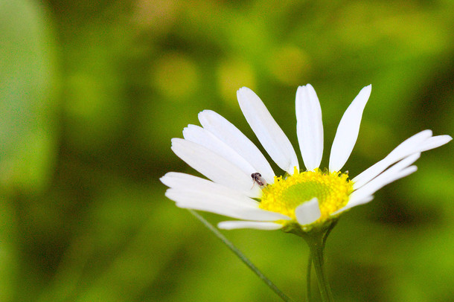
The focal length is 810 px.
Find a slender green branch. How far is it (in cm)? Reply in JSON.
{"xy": [270, 284], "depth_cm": 9.8}
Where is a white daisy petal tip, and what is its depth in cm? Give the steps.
Position in the image: (348, 130)
Edges: (332, 171), (366, 85)
Apparent span = √((366 − 332)² + (171 − 85)²) = 92 px
True span ≈ 1.3 cm
Distance from the camera = focal length × true span ÷ apparent span = 810 × 1.3 ÷ 92 = 11.4 cm
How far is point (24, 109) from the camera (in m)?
0.155
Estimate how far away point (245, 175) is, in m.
0.116
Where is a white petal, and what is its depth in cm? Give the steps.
Position in the image: (220, 204)
Edges: (165, 193), (286, 218)
Apparent span = √((286 − 165)² + (218 − 193)²) = 124 px
True span ≈ 1.5 cm
Distance from the camera = focal length × true span ÷ apparent span = 810 × 1.5 ÷ 124 = 9.8 cm
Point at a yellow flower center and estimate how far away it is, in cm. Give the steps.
Position in the image: (307, 191)
Edges: (260, 198), (353, 188)
Apparent span = √((353 − 260)² + (198 − 188)²) = 94 px
True span ≈ 1.3 cm
Distance from the camera = focal length × true span ÷ apparent span = 810 × 1.3 ÷ 94 = 11.2 cm
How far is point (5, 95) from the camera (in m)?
0.155
